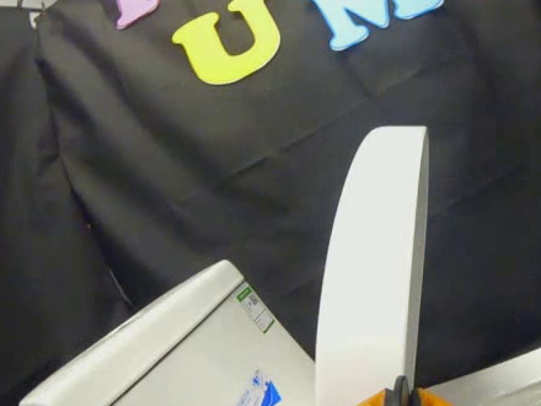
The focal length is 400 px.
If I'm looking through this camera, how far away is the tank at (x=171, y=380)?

32.0 centimetres, roughly.

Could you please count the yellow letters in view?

There is one yellow letter in view.

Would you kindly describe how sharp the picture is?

The picture is somewhat soft and lacks fine detail, though the main shapes are clear.

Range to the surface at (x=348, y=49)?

That's 96.1 centimetres.

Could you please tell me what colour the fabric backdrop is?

Black or very dark grey

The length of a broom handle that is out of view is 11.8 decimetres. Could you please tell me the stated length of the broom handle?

The broom handle's stated length is 11.8 decimetres.

